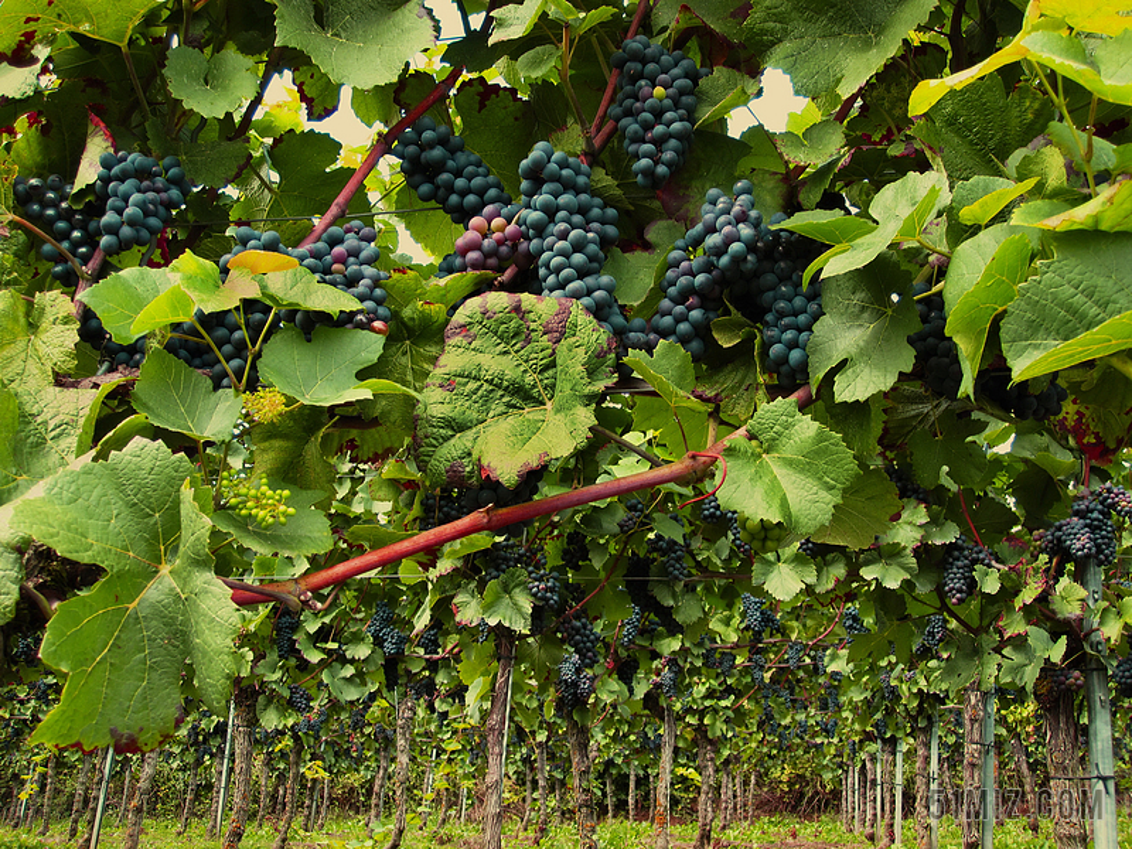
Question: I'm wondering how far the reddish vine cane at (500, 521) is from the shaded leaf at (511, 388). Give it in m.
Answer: 0.082 m

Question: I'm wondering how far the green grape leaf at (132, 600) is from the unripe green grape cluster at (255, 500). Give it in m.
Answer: 0.111 m

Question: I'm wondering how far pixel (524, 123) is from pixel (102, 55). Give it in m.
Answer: 0.298 m

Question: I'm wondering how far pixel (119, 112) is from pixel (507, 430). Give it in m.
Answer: 0.380 m

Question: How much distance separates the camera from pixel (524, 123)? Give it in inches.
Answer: 31.8 in

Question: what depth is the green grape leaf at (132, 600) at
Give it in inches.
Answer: 22.9 in

